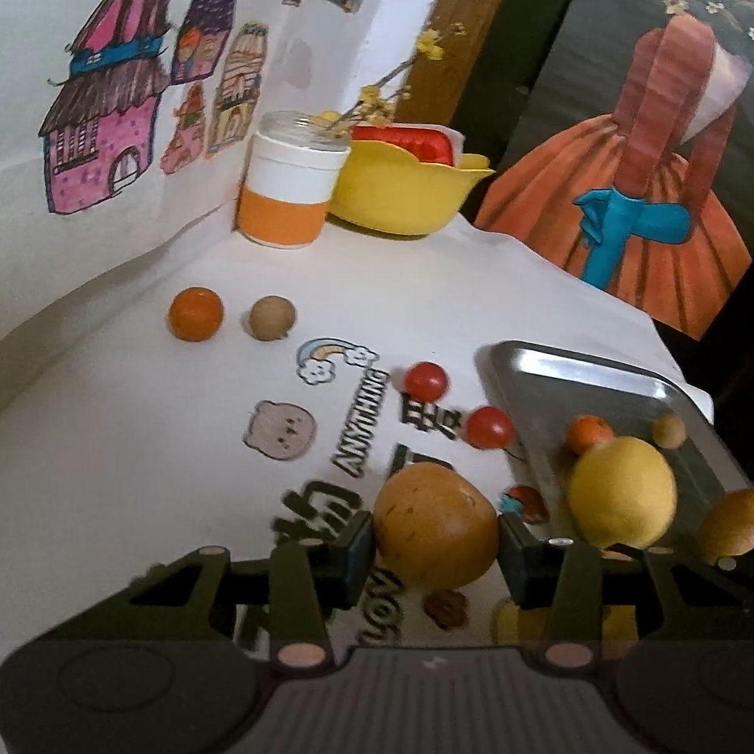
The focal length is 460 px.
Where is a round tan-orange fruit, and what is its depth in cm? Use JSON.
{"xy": [433, 527], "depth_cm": 13.1}
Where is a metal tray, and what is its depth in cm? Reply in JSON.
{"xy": [590, 371], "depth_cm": 35.1}
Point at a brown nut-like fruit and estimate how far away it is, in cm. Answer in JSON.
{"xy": [272, 318], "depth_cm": 24.4}
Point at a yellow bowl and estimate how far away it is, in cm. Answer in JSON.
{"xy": [400, 195], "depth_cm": 39.4}
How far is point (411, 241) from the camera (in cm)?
46.4
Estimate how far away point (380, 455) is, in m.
0.220
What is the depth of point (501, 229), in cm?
81.6
